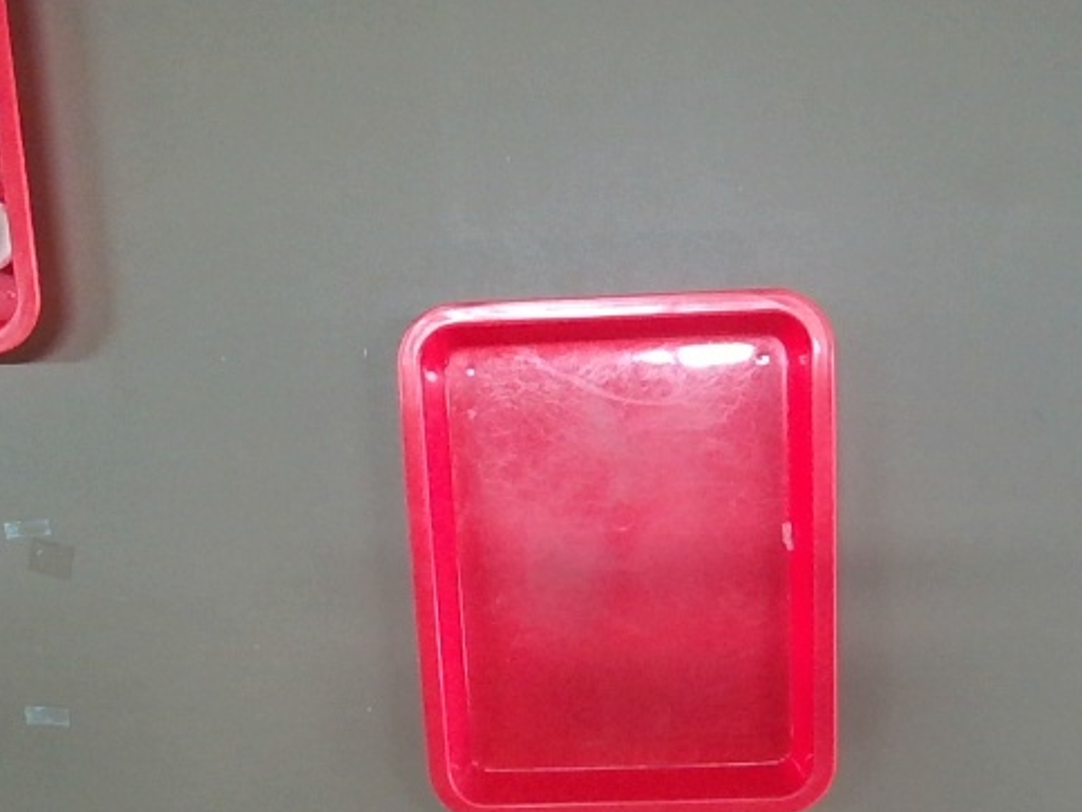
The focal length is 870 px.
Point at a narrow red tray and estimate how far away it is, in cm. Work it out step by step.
Pixel: (620, 457)
Opposite edges: (414, 562), (834, 551)
Apparent span = √((834 − 414)² + (562 − 551)²) = 420 px
True span ≈ 26.4 cm
Distance from the camera = focal length × true span / apparent span = 870 × 26.4 / 420 = 54.7 cm
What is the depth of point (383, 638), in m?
0.586
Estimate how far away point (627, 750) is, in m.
0.589
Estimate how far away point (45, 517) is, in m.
0.582
